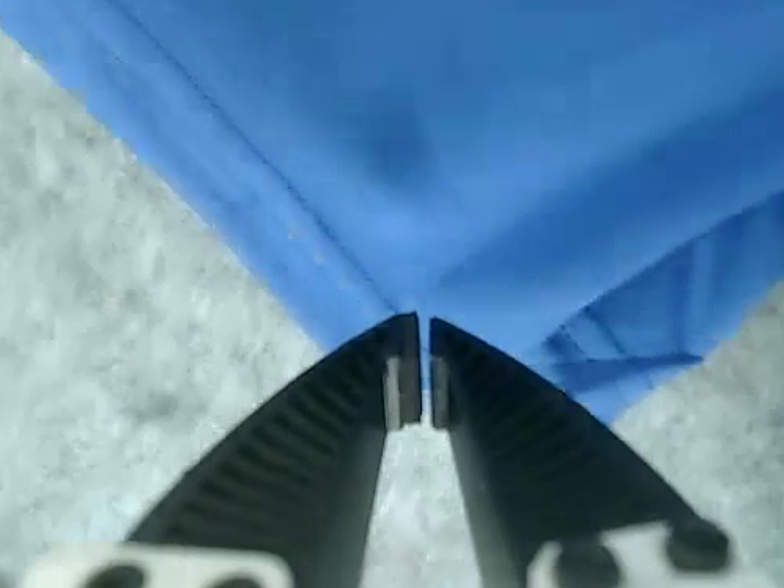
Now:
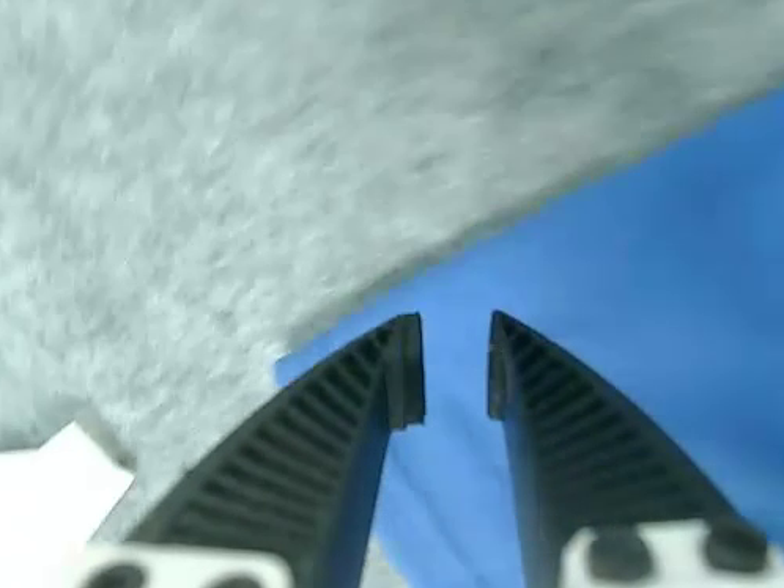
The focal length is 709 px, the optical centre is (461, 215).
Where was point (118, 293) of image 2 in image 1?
out of view
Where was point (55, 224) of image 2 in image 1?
out of view
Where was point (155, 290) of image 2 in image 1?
out of view
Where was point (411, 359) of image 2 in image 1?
on the gripper
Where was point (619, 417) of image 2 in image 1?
on the gripper
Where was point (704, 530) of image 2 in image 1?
on the gripper
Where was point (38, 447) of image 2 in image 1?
out of view
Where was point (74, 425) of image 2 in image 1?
out of view
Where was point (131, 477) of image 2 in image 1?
out of view
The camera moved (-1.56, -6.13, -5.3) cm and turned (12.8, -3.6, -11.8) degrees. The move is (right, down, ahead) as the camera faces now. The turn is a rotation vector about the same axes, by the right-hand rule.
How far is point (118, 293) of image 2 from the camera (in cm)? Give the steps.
Match in image 1: out of view, so can't triangulate
Estimated depth ≈ 20.1 cm
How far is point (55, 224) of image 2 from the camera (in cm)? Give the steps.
Match in image 1: out of view, so can't triangulate
Estimated depth ≈ 19.8 cm
